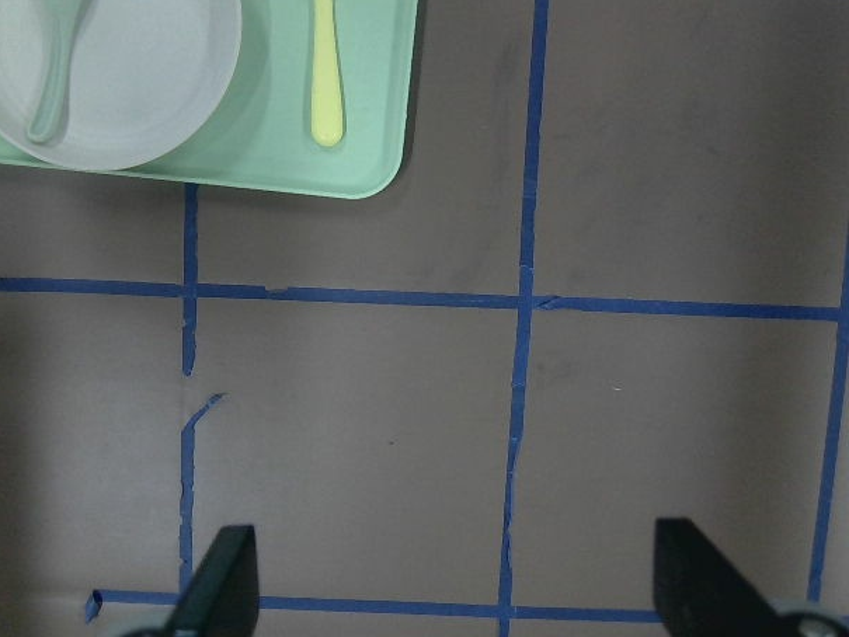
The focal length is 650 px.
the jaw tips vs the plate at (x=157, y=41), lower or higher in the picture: lower
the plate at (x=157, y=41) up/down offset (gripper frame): up 20.8 cm
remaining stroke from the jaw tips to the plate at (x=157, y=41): 31.3 cm
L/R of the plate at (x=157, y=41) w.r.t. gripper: left
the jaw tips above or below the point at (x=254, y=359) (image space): below
